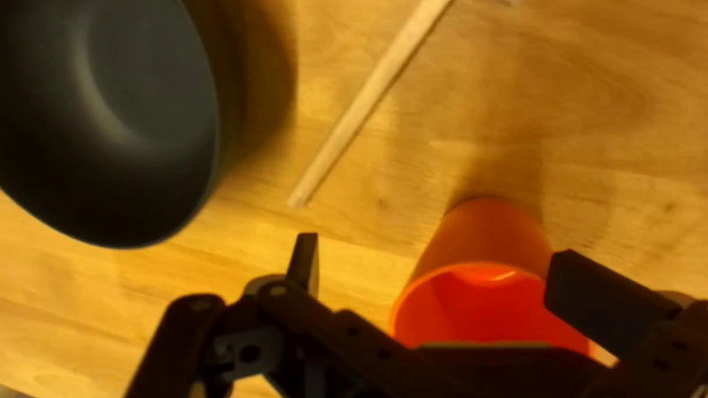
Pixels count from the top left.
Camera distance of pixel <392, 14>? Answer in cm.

21.1

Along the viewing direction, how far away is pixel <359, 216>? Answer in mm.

264

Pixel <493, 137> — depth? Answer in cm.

22.1

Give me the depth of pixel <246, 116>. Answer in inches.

10.1

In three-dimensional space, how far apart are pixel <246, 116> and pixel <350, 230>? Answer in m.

0.094

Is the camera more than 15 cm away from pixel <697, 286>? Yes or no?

Yes.

